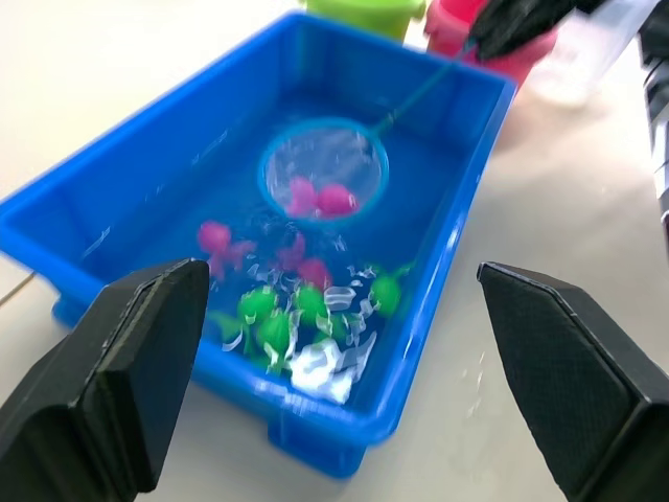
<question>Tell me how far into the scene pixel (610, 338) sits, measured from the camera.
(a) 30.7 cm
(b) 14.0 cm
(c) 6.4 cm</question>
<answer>c</answer>
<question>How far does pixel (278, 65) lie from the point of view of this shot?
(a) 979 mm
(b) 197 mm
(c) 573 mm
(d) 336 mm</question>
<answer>d</answer>
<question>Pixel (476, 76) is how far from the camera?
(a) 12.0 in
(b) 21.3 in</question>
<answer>a</answer>
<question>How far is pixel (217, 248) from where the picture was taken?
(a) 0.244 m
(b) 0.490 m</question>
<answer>a</answer>
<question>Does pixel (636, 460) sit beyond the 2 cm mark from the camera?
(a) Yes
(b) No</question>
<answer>a</answer>
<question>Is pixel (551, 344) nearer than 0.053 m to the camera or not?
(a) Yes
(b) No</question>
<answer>b</answer>
